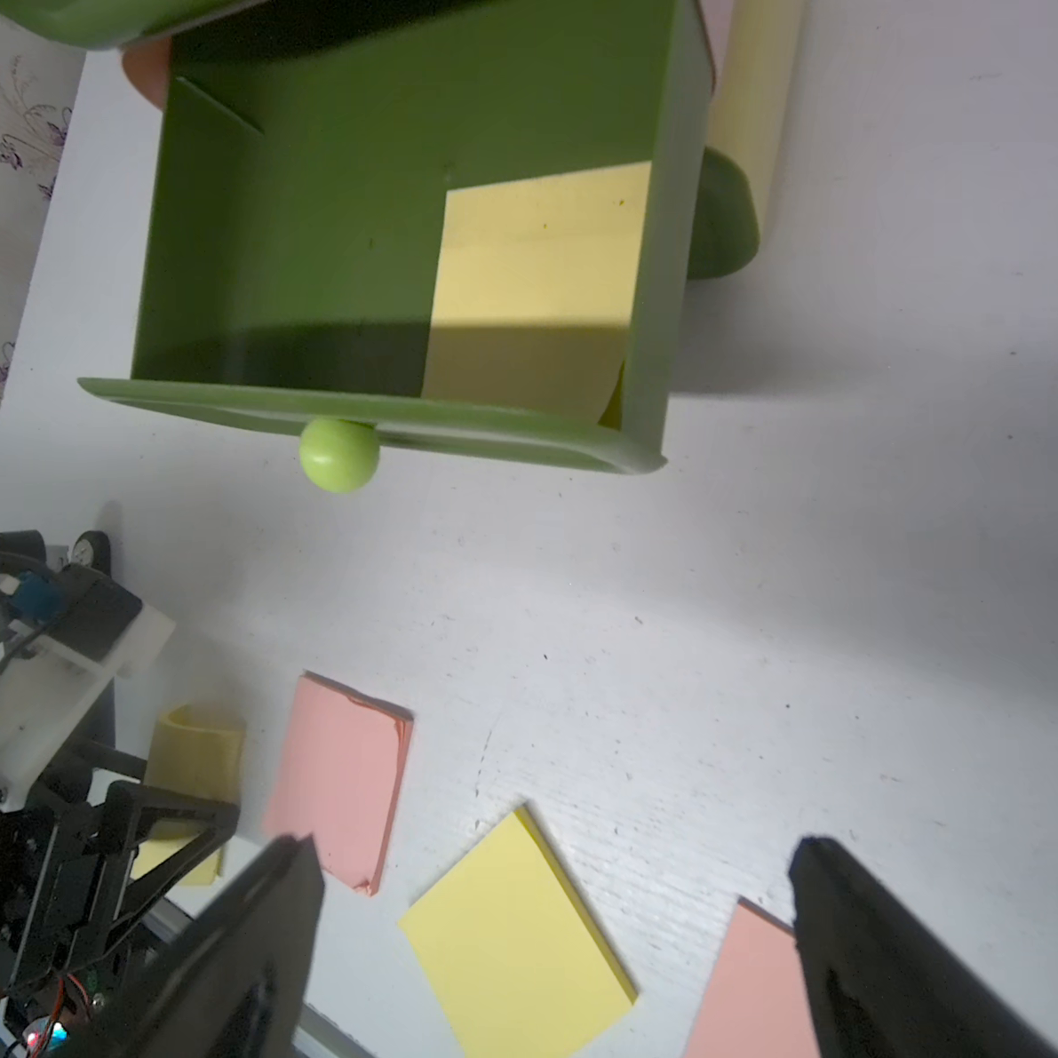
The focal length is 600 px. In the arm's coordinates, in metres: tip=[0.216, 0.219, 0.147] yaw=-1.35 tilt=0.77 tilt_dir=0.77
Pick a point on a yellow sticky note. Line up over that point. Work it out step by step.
Yellow sticky note: pixel (527, 974)
Where the gripper would land: (716, 745)
Gap right in the image: about -0.076 m
Gap up in the image: about -0.087 m
Image right, in the arm's axes = (cos(yaw), sin(yaw)) = (cos(-1.35), sin(-1.35)) = (0.219, -0.976)
Image up, in the arm's axes = (-sin(yaw), cos(yaw)) = (0.976, 0.219)
Move = gap right * image right + gap up * image up = -0.076 * (0.219, -0.976) + (-0.087) * (0.976, 0.219) = (-0.102, 0.055) m
Goal = tip + move = (0.216, 0.219) + (-0.102, 0.055) = (0.114, 0.274) m
Distance to move = sqrt((-0.102)^2 + 0.055^2) = 0.116 m
Lined up before moving (within 0.02 m)? 0.116 >= 0.02, so no
